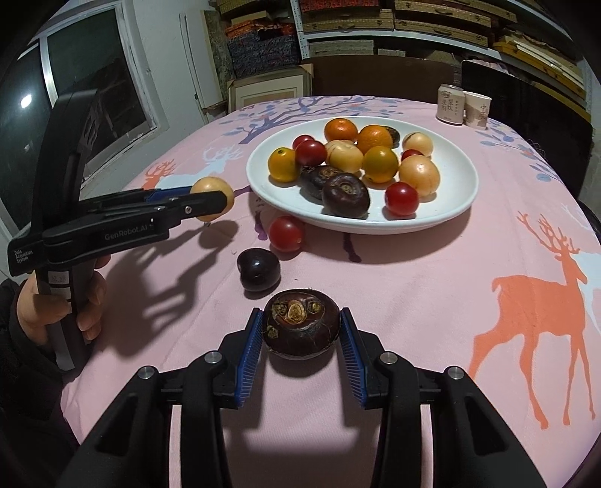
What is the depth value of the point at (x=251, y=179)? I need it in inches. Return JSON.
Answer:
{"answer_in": 8.1}
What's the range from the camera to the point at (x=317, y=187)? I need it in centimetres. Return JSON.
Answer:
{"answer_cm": 20.1}
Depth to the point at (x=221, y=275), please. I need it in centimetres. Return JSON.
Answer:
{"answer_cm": 18.4}
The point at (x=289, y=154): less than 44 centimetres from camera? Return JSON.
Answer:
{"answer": true}
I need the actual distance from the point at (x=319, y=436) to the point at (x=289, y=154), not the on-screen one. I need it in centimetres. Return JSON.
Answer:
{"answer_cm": 23.6}
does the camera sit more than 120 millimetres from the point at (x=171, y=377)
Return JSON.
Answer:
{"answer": false}
